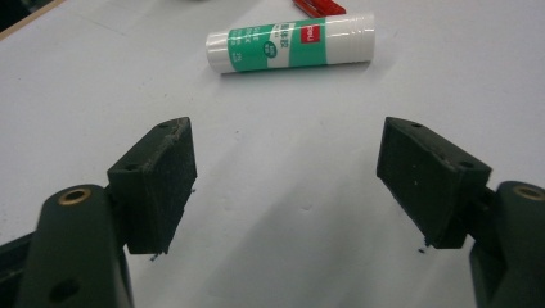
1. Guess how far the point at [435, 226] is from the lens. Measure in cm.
~8.0 cm
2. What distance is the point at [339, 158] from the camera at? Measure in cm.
~13.1 cm
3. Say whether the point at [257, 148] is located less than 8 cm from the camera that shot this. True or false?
false
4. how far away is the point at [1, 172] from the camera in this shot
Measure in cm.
~17.5 cm
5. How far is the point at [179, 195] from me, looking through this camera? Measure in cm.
~9.2 cm
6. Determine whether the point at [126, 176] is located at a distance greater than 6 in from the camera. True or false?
false
